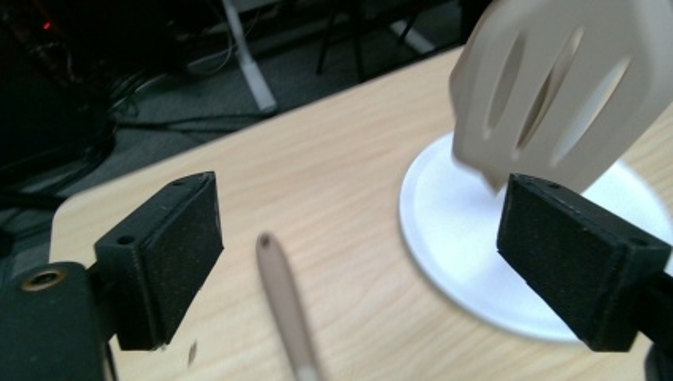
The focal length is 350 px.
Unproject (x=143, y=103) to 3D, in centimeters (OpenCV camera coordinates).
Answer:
(-86.9, -39.2, 154.6)

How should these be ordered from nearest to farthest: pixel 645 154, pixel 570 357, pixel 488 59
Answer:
pixel 488 59 < pixel 570 357 < pixel 645 154

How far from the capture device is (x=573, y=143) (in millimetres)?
157

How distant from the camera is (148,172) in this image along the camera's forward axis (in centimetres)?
37.7

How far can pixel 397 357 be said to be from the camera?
24.1cm

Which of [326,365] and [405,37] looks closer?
[326,365]

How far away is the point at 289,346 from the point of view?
0.238 m

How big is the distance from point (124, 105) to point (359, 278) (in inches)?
64.79

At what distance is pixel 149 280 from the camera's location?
2.65 inches

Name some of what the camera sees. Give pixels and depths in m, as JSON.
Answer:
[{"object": "skimmer", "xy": [288, 305], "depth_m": 0.256}]

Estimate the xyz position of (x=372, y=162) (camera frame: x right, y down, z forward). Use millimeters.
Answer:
(37, -29, 354)

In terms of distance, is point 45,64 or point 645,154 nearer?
point 645,154

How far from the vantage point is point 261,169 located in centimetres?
36.3

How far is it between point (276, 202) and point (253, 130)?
0.369 ft

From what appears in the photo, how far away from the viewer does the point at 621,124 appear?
0.140 meters

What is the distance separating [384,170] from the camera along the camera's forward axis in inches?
13.58

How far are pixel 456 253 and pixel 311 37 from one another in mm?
1708

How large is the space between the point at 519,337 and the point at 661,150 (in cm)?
24.7
